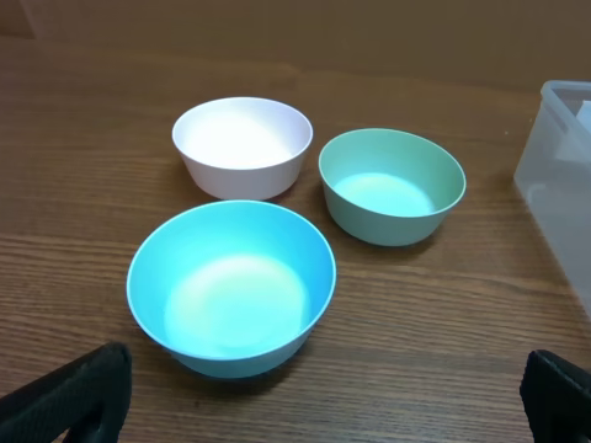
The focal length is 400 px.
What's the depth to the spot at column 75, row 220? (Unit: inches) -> I'd estimate 13.1in.
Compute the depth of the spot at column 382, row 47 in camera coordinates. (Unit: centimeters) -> About 55.2cm.
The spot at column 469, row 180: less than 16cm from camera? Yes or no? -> No.
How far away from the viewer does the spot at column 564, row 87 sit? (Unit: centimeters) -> Looks like 33.3cm.
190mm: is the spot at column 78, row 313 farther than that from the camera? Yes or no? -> Yes.
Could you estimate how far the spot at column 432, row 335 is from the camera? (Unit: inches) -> 10.3in, roughly.
